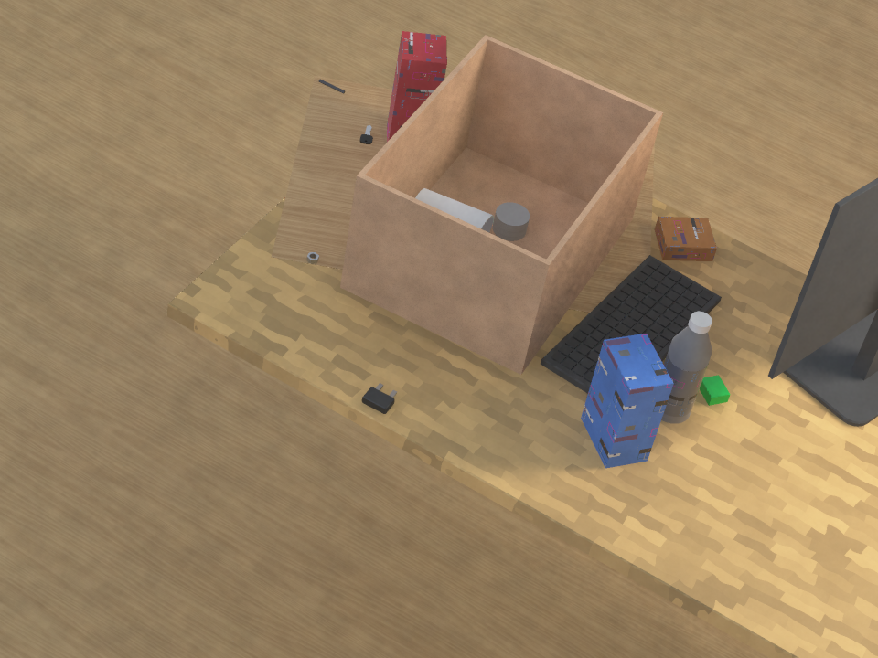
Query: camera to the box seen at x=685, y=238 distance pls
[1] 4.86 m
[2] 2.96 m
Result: [2]
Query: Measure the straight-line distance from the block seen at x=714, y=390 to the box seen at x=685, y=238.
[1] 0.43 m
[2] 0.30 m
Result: [2]
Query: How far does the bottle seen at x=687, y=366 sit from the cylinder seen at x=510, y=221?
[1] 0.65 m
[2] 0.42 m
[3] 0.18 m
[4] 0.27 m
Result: [2]
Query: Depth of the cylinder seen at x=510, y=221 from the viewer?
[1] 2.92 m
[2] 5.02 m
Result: [1]
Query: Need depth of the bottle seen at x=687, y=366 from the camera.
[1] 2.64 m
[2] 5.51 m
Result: [1]
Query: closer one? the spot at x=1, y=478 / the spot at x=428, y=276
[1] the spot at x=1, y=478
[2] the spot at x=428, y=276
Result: [2]
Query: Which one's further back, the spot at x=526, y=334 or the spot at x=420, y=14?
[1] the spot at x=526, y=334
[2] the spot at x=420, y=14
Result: [2]
